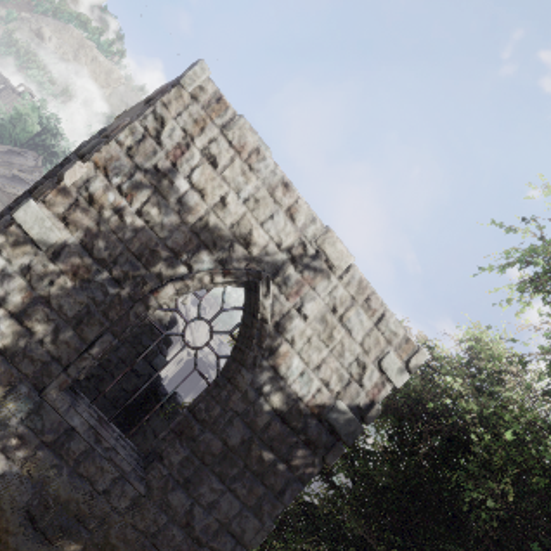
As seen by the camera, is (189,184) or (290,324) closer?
(189,184)

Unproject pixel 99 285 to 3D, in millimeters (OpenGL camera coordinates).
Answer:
(-2394, -104, -7356)

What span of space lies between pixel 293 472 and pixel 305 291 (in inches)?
109

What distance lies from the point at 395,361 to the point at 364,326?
820mm

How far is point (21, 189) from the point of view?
31339 mm

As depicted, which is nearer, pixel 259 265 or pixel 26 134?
pixel 259 265

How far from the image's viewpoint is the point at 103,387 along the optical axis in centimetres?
1326

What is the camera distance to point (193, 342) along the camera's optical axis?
2125 inches

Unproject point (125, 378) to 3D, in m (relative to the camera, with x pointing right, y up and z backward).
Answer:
(-3.65, -2.39, -13.46)

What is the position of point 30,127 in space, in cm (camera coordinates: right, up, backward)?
(-2329, 1402, -4875)

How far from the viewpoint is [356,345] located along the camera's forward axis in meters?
9.23

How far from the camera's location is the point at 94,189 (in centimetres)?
709

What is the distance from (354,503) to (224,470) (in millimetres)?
3764

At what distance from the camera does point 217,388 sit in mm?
8473

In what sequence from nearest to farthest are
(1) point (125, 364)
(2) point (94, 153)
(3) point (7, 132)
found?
(2) point (94, 153) → (1) point (125, 364) → (3) point (7, 132)

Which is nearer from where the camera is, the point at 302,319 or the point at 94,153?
the point at 94,153

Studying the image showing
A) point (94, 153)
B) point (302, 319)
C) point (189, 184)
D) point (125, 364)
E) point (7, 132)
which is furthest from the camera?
point (7, 132)

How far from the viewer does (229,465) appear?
8.64m

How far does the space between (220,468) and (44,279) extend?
381 cm

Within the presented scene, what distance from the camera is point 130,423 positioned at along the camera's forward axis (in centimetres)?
1334

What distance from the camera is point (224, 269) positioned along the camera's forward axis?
799cm

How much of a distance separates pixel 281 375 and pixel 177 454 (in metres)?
1.88

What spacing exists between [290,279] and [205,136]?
8.27 ft
